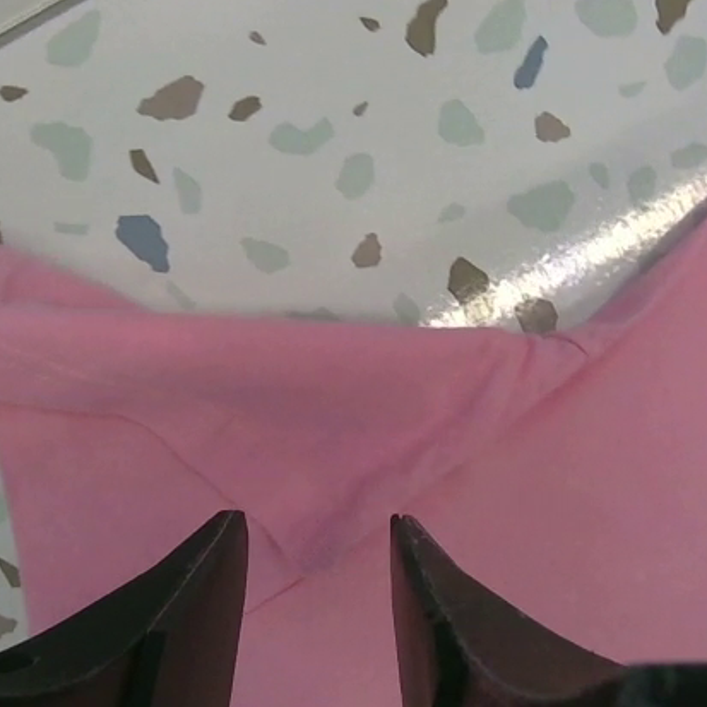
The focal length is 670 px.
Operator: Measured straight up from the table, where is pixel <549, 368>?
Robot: ~0.0 inches
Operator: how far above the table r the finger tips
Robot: ~2.6 inches
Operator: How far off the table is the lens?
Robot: ~8.3 inches
